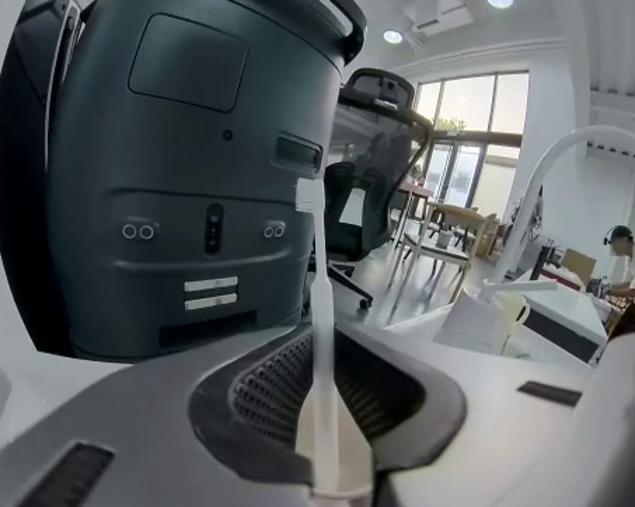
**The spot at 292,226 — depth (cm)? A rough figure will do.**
Roughly 44 cm.

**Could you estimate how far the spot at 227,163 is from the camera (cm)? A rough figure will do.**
About 29 cm from the camera.

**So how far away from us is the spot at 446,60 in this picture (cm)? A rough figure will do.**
About 346 cm from the camera.

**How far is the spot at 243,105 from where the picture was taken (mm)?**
The spot at 243,105 sits about 264 mm away.

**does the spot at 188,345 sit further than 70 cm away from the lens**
no

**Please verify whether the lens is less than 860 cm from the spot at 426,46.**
yes

